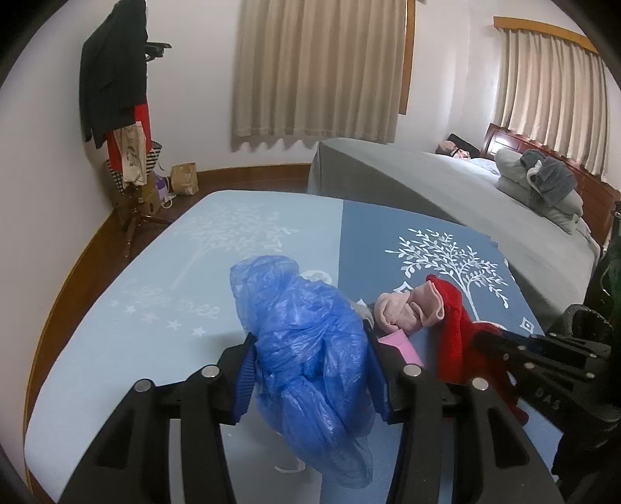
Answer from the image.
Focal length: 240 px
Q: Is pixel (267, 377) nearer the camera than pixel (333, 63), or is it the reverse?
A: pixel (267, 377)
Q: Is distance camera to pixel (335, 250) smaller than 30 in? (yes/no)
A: yes
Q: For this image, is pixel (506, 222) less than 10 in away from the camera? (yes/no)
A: no
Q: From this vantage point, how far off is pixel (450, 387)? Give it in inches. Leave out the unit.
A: 2.7
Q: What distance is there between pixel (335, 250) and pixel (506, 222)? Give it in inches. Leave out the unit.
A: 30.3
